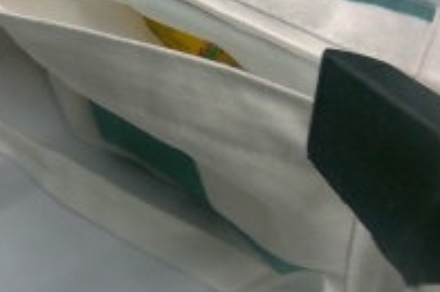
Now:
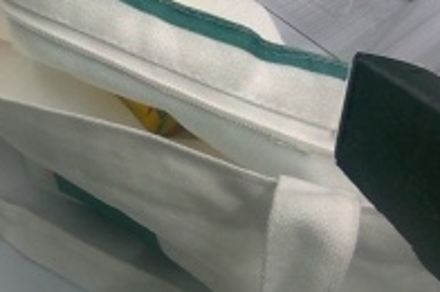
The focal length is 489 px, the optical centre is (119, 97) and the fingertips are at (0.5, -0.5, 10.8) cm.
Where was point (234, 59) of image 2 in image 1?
out of view
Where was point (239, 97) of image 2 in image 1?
[317, 36]
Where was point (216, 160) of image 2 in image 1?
[301, 95]
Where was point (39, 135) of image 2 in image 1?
[102, 68]
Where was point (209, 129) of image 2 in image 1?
[283, 69]
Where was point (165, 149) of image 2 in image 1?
[244, 83]
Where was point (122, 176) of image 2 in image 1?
[192, 113]
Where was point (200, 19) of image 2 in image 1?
out of view
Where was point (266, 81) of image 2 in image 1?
[346, 20]
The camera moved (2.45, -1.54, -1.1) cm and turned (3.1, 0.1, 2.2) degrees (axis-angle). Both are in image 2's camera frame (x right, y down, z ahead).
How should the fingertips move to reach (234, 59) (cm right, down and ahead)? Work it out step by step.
Same point in image 1: out of view, so can't triangulate
Depth ≈ 19.0 cm
Right of the camera = (x - centre x) * depth / focal length = (234 - 119) * 19.0 / 489 = 4.5 cm
Down from the camera = (y - centre y) * depth / focal length = (59 - 97) * 19.0 / 489 = -1.5 cm
From the fingertips = (right, down, depth) - fingertips = (4.5, -1.5, 19.0) - (0.5, -0.5, 10.8) = (4.0, -1.0, 8.2) cm
Is that point where the fingertips would close? no
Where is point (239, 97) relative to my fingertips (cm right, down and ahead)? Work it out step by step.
Same point in image 1: (317, 36)
Lens distortion: small
With the camera's turn undone = (317, 36) rotated by (-3.1, -0.1, -2.2) degrees = (313, 55)
Disparity in x = 313 - 239 = 74 px
Pixels from centre = 313 - 119 = 194 px
Depth = (focal length * move right - pixels from centre * move ahead) / disparity = (489 * 2.45 - 194 * (-1.1)) / 74 = (1198.05 - (-213.4)) / 74 = 1411.45 / 74 = 19.1 cm
Right of the camera = (x - centre x) * depth / focal length = (239 - 119) * 19.1 / 489 = 4.7 cm
Down from the camera = (y - centre y) * depth / focal length = (97 - 97) * 19.1 / 489 = 0.0 cm
From the fingertips = (right, down, depth) - fingertips = (4.7, 0.0, 19.1) - (0.5, -0.5, 10.8) = (4.2, 0.5, 8.3) cm
Is that point where the fingertips would close? no
